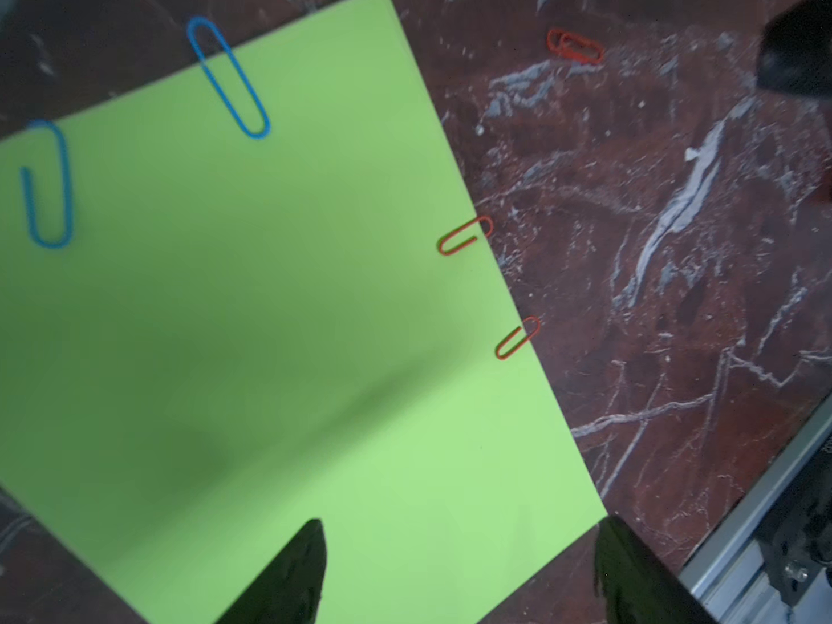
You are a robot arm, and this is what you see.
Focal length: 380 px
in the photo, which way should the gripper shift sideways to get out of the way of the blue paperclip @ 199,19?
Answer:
right
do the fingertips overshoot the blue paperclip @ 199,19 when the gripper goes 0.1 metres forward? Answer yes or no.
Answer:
yes
